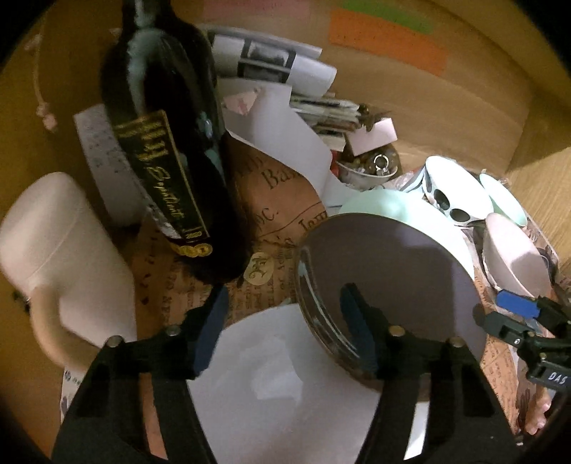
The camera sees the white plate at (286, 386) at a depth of 13.1 cm.
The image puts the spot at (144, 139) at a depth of 8.7 cm.
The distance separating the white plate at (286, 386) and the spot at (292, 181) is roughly 16.8 cm.
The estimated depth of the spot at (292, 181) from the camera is 19.3 cm.
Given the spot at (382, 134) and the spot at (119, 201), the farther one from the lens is the spot at (382, 134).
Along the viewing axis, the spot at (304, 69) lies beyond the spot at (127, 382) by 10.2 cm.
